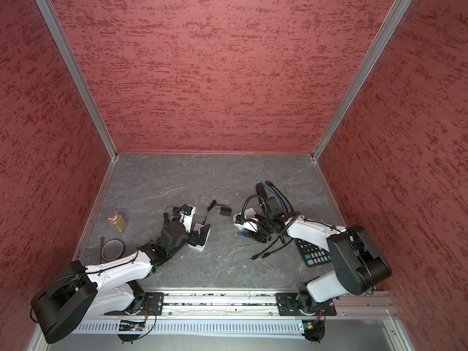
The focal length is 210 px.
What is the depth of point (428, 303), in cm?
64.0
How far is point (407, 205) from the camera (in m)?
0.709
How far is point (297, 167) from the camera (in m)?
1.190
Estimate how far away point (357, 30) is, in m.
0.796
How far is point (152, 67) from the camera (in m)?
0.885
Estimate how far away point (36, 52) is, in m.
0.706
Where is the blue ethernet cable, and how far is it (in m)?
(262, 183), 1.098 m
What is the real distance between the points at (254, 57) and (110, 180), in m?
0.909
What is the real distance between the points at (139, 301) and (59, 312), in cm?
28.0
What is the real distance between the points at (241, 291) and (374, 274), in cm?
46.5
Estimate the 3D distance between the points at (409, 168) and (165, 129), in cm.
101.8
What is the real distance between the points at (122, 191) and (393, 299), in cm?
118.8
